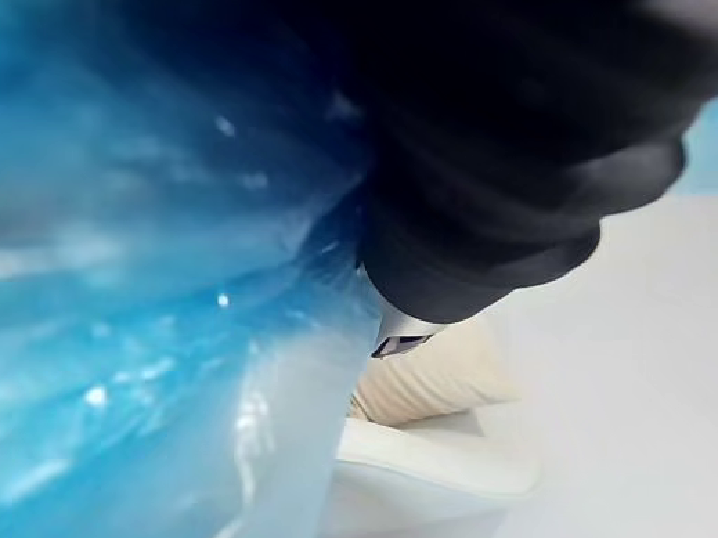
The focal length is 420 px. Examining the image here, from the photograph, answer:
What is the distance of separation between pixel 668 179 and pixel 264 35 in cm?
7.8

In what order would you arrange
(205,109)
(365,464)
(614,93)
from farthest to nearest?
(365,464)
(205,109)
(614,93)

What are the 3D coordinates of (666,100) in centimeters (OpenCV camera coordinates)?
(3.9, -2.1, 5.1)

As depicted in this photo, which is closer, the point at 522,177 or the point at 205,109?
the point at 522,177

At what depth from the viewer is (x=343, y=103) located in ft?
0.278

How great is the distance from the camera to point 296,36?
0.082 metres

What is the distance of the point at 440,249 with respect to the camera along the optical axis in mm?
83

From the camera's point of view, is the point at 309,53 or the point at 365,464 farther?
the point at 365,464

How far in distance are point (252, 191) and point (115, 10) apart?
4.9cm

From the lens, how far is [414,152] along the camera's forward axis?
7.2cm

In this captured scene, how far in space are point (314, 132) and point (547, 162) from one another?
0.053 metres

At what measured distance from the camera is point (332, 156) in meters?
0.097

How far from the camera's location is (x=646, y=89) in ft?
0.165

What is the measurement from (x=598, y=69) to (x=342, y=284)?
8.1cm

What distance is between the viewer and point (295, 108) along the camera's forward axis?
0.094m

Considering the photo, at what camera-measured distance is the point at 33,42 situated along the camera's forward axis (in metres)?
0.105

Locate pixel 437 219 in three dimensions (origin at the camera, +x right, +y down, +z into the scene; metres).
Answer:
(0.015, -0.009, 0.078)

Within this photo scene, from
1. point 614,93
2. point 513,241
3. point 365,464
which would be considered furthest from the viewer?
point 365,464

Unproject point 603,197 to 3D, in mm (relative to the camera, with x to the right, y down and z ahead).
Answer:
(38, -11, 63)

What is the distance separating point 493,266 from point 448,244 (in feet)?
0.033

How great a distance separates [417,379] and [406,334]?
728mm

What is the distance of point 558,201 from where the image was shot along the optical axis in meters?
0.064

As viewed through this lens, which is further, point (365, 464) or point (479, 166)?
point (365, 464)
